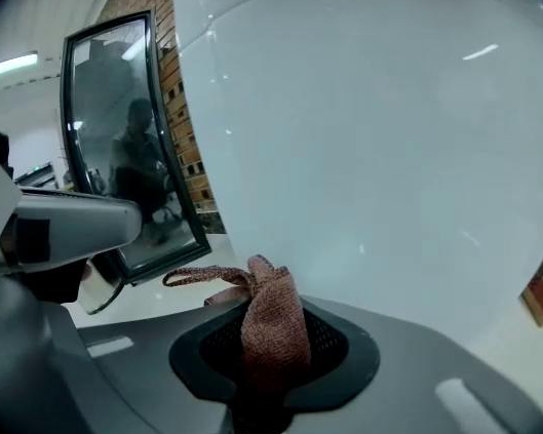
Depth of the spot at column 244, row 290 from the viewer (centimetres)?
Approx. 9.8 cm

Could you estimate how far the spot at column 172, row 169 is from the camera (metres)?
Approx. 0.445 m

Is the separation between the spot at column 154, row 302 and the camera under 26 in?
Yes

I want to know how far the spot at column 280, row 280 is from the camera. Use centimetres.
Approx. 8.1 cm

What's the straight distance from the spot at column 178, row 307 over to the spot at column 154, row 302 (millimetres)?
Approx. 113 mm

